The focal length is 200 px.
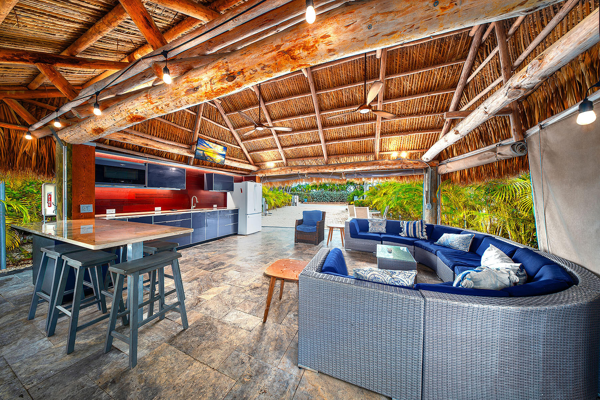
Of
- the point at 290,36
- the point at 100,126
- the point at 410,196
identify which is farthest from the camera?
the point at 410,196

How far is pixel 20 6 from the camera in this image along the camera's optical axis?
6.37 ft

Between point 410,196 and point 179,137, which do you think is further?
point 410,196

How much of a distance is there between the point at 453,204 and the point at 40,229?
8.53m

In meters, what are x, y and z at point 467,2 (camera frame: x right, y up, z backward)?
(1.17, 1.38, -1.39)

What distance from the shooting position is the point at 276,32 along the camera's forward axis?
2.00 meters

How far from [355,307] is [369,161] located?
6.39 m

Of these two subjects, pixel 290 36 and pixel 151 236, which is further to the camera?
pixel 151 236

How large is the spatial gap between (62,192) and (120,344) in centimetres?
339

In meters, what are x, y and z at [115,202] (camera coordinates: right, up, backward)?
(-4.65, -0.05, -5.00)

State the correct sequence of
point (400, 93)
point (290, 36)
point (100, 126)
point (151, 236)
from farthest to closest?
point (400, 93) → point (100, 126) → point (151, 236) → point (290, 36)

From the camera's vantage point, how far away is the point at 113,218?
4.43m

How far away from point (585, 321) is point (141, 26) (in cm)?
442

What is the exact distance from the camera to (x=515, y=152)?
10.7 feet

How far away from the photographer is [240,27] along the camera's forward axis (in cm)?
221

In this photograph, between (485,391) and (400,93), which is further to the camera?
(400,93)

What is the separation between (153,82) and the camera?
2959mm

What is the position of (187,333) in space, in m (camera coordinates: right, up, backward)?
(-1.18, -1.40, -2.09)

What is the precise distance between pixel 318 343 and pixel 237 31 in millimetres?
3194

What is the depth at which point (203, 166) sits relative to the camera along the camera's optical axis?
7.13m

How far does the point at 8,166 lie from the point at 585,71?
8439 millimetres

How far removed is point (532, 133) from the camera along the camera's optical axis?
108 inches

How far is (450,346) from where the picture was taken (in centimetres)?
128
